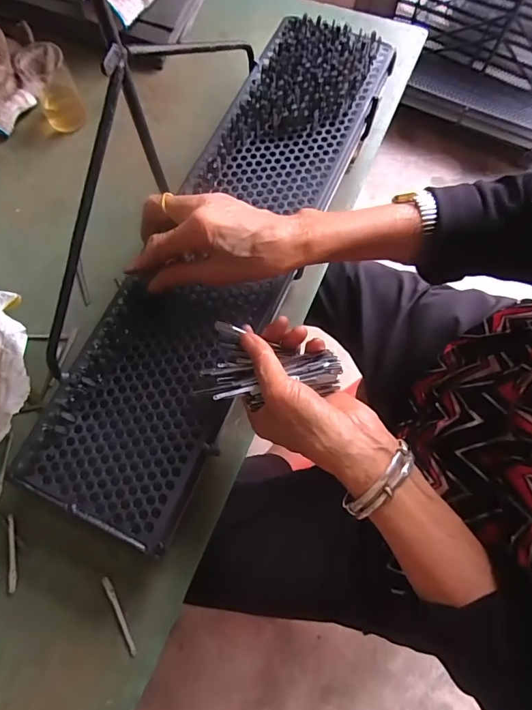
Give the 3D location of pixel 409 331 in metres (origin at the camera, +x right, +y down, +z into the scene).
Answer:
(0.171, -0.028, 0.499)

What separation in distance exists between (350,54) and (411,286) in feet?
0.89

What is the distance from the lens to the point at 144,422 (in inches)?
14.14

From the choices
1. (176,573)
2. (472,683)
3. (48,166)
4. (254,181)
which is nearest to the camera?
(472,683)

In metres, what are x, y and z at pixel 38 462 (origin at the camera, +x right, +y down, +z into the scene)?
(-0.195, 0.092, 0.347)

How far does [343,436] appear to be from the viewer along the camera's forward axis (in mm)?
277

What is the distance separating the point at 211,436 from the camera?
360mm

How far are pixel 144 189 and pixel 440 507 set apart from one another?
1.534 feet

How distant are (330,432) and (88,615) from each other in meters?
0.29

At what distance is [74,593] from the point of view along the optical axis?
1.240 feet

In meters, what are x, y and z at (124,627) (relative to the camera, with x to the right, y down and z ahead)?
(-0.125, 0.240, 0.364)

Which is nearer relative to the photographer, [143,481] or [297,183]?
[143,481]

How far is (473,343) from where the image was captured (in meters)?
0.41

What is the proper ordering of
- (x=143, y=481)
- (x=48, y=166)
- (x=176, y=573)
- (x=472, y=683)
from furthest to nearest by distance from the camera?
(x=48, y=166) > (x=176, y=573) > (x=143, y=481) > (x=472, y=683)

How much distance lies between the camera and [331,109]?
446mm

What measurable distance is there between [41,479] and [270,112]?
0.43 meters

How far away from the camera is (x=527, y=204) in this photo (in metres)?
0.33

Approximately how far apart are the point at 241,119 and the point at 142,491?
0.39m

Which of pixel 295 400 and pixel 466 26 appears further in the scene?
pixel 466 26

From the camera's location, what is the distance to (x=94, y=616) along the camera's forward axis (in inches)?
14.69

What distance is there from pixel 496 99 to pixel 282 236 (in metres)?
1.30

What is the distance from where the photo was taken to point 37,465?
34.7cm

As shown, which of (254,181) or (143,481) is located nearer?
(143,481)
